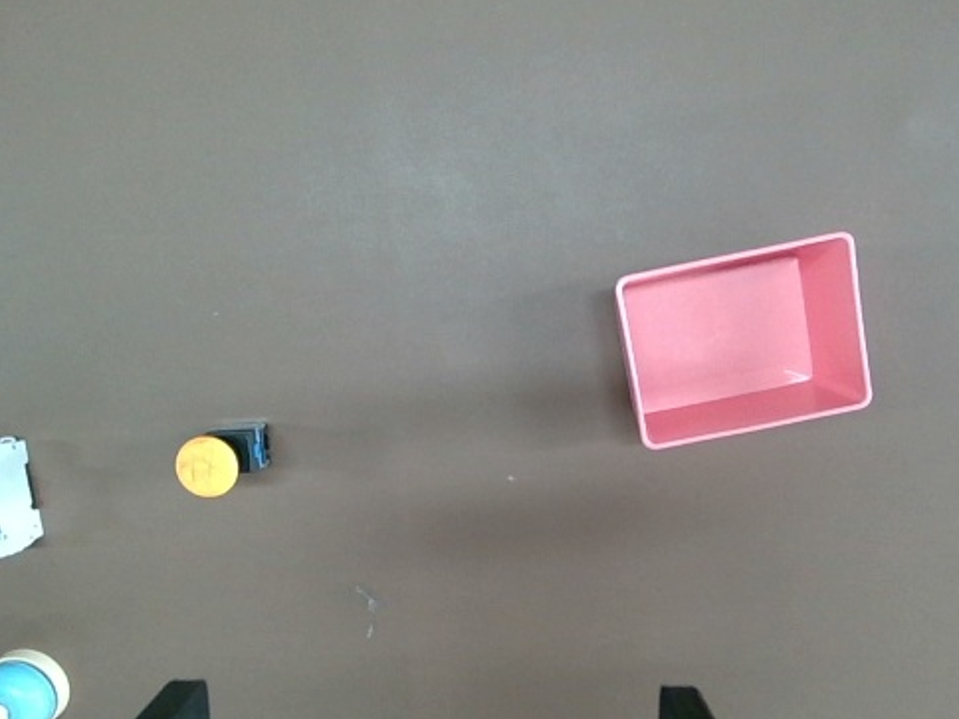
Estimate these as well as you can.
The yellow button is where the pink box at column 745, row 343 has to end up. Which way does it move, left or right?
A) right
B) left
B

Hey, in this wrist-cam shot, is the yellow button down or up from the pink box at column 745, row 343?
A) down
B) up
A

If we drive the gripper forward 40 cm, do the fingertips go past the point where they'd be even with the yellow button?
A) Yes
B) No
A

